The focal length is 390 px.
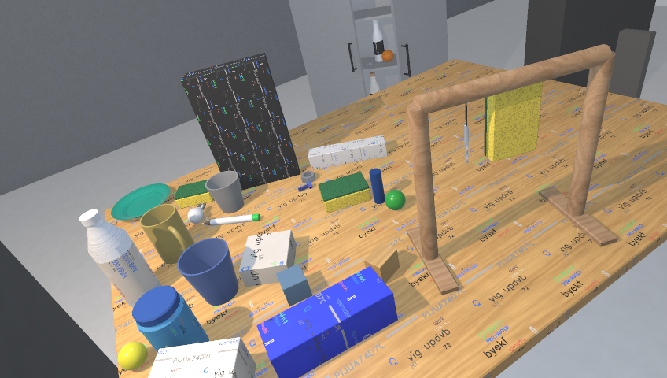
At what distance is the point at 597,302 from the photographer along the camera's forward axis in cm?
141.3

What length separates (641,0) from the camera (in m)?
2.089

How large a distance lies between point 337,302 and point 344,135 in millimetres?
659

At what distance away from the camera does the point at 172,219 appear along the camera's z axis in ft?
2.587

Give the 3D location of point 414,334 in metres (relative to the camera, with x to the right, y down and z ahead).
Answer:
(0.119, 0.215, 0.580)

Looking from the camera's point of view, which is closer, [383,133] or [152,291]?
[152,291]

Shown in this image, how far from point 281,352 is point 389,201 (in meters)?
0.381

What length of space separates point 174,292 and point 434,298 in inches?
15.66

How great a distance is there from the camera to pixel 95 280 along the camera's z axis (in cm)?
209.6

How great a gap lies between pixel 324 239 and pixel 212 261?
0.219m

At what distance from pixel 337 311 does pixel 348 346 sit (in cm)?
6.1

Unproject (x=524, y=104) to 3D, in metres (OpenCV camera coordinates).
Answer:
(0.271, -0.120, 0.557)

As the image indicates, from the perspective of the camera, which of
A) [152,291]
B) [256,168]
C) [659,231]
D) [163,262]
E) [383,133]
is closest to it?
[152,291]

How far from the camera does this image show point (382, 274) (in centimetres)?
65.2

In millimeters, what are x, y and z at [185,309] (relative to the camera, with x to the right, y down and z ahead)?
(-219, 177, 579)

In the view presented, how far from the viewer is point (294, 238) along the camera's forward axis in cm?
81.5

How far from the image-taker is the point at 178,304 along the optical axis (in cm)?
56.8

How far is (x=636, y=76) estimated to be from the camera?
1.411 metres

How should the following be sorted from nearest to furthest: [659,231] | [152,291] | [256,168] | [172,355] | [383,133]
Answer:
[172,355] → [152,291] → [659,231] → [256,168] → [383,133]

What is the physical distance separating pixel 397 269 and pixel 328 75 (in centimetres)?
175.9

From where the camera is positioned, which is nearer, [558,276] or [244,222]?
[558,276]

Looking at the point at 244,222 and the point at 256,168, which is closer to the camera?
the point at 244,222

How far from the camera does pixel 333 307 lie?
0.569 metres
